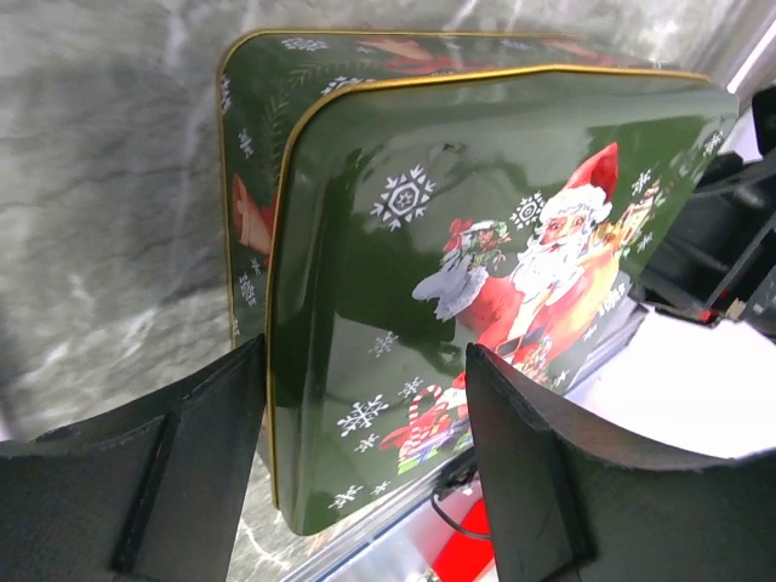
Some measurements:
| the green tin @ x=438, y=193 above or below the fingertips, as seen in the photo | Above. |
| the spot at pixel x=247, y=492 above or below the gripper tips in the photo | Below. |
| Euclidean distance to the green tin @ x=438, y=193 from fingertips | 6.2 centimeters. |
